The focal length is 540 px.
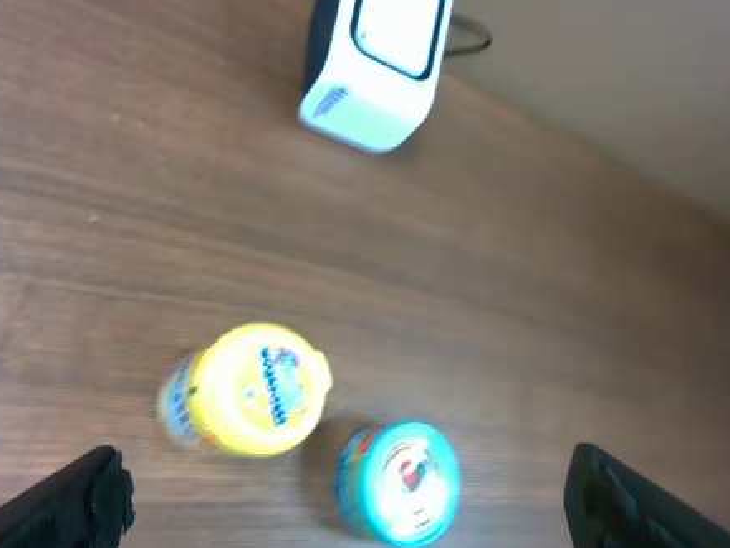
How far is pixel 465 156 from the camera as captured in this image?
49.6 centimetres

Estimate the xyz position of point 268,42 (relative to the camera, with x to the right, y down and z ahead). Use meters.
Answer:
(-0.072, -0.174, 0.402)

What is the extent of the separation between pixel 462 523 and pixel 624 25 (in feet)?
1.45

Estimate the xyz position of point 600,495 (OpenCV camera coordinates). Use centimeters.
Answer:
(3.6, 3.4, 8.2)

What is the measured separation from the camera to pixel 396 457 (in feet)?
1.05

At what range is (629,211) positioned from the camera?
2.108 ft

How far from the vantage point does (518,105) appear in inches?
22.65

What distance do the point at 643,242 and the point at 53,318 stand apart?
0.61 m

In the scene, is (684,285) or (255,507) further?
(684,285)

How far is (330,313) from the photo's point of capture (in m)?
0.36

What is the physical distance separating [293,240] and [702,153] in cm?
54.8

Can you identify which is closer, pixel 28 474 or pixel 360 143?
pixel 28 474

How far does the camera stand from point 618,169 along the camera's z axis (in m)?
0.66

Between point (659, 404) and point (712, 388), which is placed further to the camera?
point (712, 388)

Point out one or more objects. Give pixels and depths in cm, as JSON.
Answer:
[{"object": "teal tin", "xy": [399, 480], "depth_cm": 31.6}, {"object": "scanner", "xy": [376, 60], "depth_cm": 36.6}, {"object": "yellow bottle", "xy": [245, 391], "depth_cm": 22.0}]

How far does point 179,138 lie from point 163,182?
0.04 metres

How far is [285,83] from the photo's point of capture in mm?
399

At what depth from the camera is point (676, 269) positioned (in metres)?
0.67
